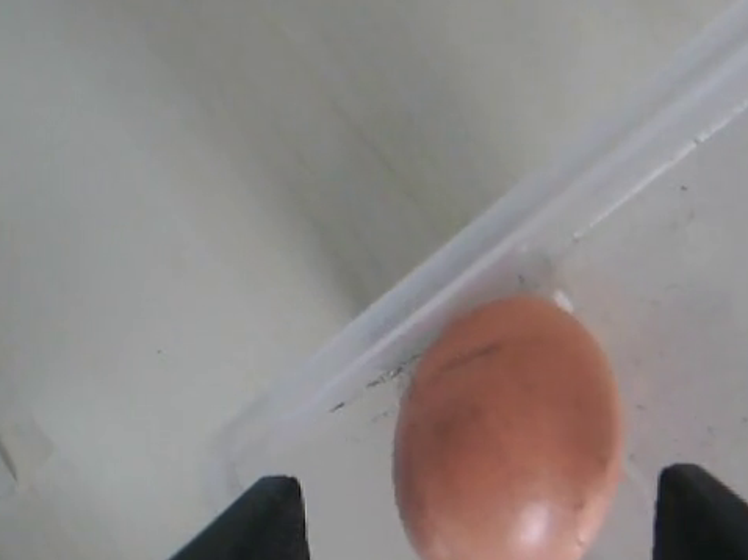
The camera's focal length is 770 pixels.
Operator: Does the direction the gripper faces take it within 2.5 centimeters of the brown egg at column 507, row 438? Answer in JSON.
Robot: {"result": true}
